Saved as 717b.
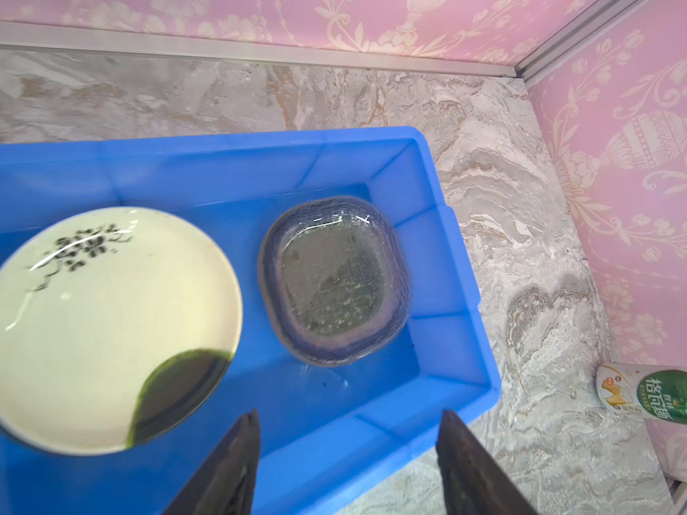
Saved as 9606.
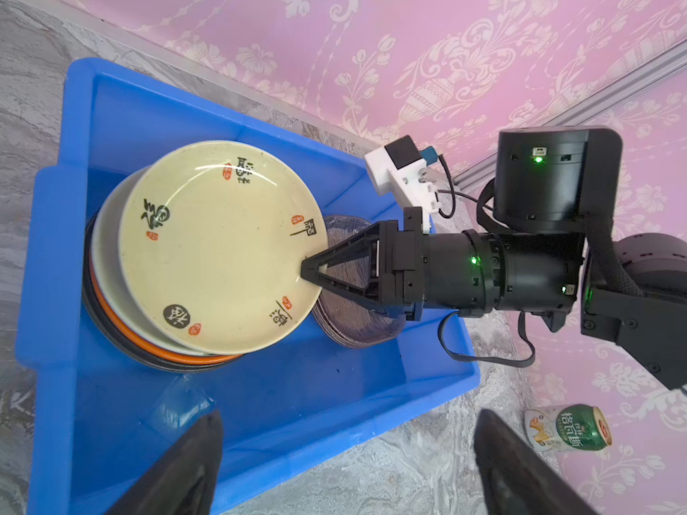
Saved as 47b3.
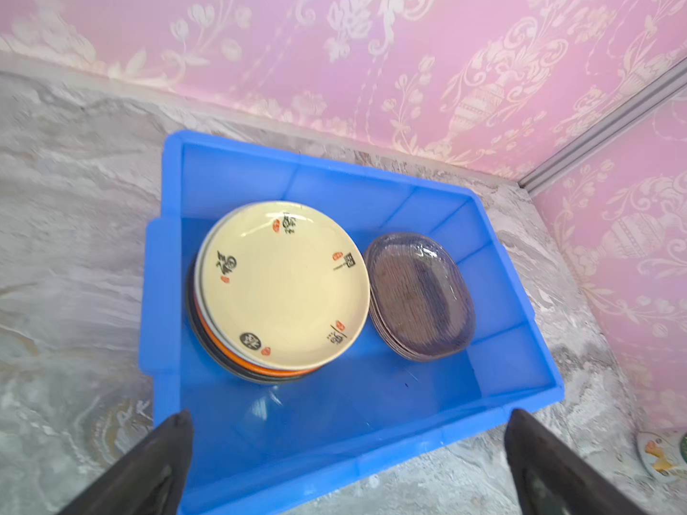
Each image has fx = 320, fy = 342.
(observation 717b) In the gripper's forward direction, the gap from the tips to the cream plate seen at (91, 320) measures 12 cm.
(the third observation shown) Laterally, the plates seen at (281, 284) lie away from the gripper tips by 6 cm to the left.
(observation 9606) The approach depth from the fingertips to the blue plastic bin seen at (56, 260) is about 7 cm.
